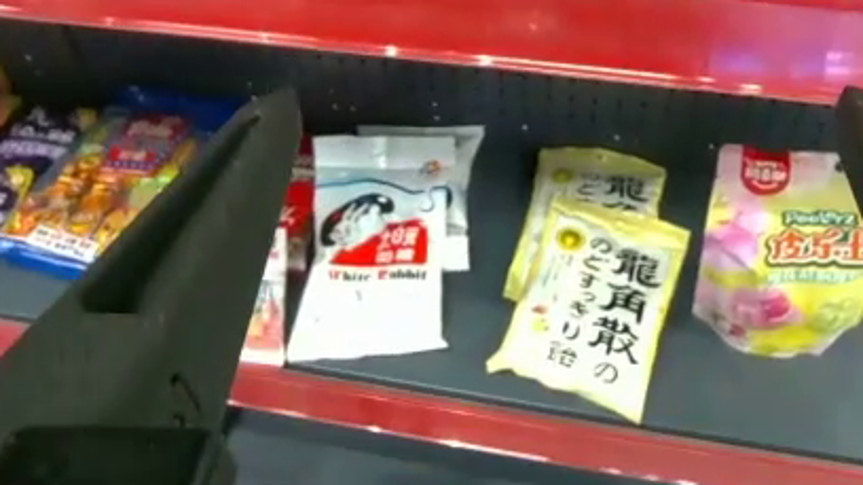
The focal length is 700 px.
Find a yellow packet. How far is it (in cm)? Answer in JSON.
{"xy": [580, 344], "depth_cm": 59.4}
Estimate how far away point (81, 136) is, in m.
0.763
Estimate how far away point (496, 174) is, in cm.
75.6
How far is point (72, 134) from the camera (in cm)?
78.9
